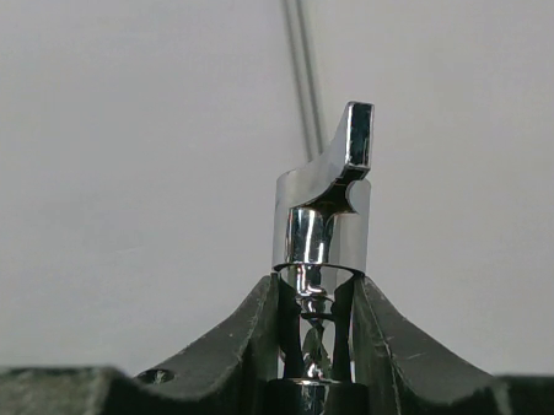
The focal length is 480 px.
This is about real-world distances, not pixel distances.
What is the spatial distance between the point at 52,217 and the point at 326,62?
449 mm

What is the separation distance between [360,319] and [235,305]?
722mm

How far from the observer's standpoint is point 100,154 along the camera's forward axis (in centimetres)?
68.5

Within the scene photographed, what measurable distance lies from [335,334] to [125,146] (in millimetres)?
629

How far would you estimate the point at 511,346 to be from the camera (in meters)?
0.553

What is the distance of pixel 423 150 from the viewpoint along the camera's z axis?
1.984ft

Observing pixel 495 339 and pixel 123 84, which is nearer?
pixel 495 339

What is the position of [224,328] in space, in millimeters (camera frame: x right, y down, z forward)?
(-11, 26, 102)

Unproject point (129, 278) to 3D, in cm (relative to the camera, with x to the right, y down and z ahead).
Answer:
(-21.7, 10.5, 72.8)

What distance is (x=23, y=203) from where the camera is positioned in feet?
2.141

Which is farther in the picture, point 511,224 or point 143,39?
point 143,39

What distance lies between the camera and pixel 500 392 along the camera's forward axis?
3.4 cm

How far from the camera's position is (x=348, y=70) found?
2.291ft

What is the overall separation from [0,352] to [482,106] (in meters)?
0.684

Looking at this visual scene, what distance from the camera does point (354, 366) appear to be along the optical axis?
4.95 inches

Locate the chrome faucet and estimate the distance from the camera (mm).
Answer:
[322,187], 128 mm

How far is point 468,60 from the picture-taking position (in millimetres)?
510

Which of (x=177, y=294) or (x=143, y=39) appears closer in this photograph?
(x=143, y=39)
